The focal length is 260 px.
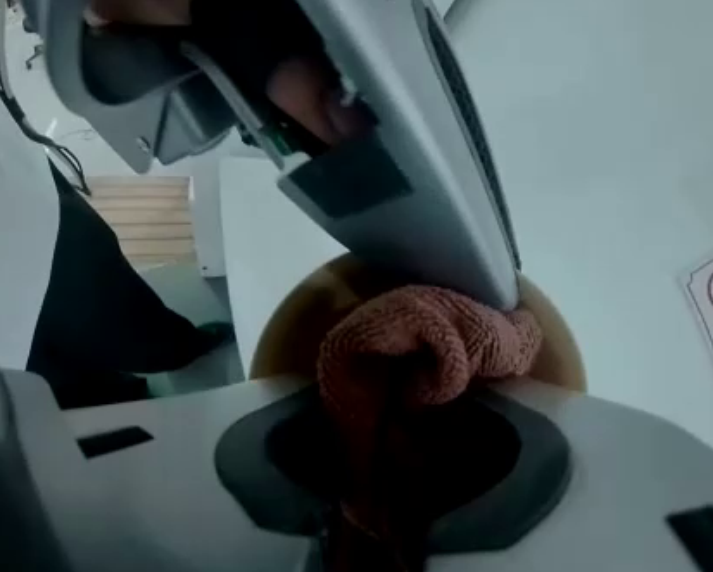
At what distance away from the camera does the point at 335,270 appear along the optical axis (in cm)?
10.1

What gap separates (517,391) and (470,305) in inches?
1.29

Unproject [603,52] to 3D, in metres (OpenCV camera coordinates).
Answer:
(0.368, -0.337, 0.187)

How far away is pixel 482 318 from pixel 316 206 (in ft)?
0.199

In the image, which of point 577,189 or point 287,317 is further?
point 577,189

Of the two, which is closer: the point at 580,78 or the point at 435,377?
the point at 435,377

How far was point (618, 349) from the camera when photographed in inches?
11.22

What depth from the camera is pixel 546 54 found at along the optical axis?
26.0cm

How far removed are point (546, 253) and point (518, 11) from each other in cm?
47.2

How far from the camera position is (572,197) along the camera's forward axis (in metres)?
0.310

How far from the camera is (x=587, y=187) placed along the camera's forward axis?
285 mm

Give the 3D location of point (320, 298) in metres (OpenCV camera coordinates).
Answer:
(-0.014, 0.005, 0.102)

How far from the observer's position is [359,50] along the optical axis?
26mm

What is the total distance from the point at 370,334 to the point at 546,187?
1.454 ft

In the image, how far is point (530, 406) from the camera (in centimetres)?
6.1

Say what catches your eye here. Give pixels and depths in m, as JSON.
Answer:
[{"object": "tan bowl", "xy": [287, 315], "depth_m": 0.107}, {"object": "bunched reddish-brown cloth", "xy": [422, 344], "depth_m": 0.075}]

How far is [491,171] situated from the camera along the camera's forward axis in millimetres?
74

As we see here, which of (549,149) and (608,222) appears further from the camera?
(549,149)
